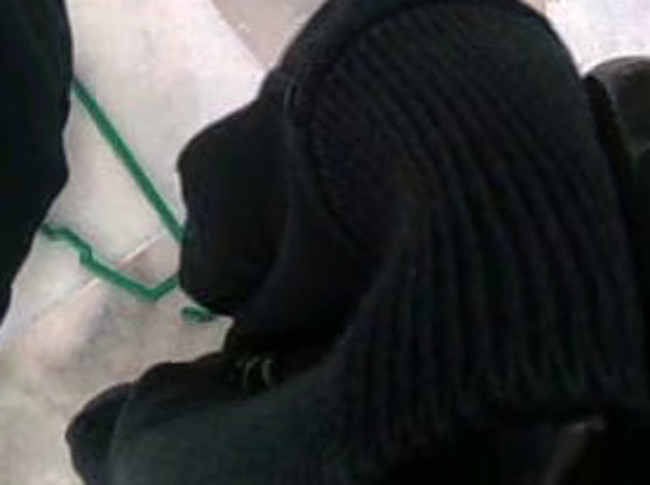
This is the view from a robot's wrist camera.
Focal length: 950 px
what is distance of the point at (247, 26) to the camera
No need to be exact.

724 millimeters

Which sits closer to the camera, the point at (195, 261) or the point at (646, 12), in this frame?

The point at (195, 261)

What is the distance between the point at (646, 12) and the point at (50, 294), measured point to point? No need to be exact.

505 millimeters

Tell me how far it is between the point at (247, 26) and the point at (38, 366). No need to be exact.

285 millimeters

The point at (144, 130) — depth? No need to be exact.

710 millimeters

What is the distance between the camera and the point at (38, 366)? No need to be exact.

685 millimeters

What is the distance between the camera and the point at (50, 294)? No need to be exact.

692 millimeters

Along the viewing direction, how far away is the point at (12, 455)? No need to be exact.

677 millimeters

